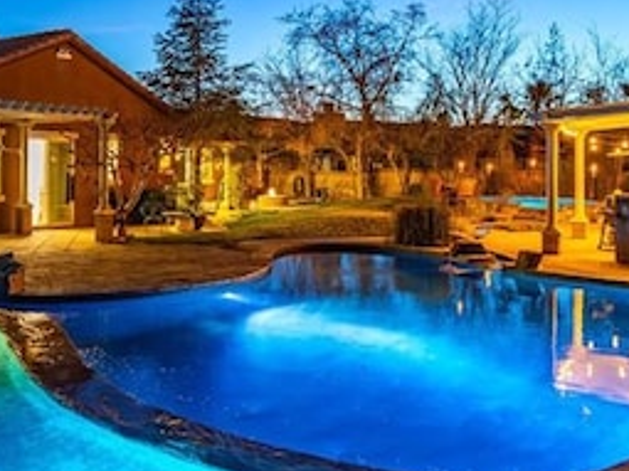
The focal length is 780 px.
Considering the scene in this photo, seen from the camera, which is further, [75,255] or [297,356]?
[75,255]

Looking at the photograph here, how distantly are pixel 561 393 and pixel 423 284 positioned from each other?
6276mm

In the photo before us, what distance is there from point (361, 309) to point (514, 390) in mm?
4118

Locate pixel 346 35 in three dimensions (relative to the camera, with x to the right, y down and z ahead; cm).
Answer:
(123, -828, 3202)

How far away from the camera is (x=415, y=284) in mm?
15094

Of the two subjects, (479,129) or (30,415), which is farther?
(479,129)

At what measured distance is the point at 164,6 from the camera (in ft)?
95.3

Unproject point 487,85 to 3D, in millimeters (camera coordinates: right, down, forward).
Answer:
(7076, -6412, 33667)

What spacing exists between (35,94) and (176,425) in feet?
52.9

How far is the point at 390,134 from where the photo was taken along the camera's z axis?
32.4 meters

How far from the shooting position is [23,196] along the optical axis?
64.7 ft

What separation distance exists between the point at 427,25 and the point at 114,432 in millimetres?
29262

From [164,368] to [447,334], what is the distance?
4175 millimetres

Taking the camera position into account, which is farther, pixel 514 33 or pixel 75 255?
pixel 514 33

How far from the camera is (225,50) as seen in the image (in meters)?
29.4

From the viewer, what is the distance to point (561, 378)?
9388 mm

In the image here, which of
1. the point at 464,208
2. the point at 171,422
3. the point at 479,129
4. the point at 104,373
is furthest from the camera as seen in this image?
the point at 479,129

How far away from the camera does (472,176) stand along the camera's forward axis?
34.6m

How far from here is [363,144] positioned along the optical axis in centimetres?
3248

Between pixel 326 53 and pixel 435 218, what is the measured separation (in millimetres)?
15655

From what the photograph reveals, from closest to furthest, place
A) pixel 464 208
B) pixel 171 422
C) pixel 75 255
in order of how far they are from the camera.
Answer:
1. pixel 171 422
2. pixel 75 255
3. pixel 464 208

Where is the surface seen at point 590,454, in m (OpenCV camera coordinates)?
(2.28, 1.83, 7.23)

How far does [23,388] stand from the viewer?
754cm
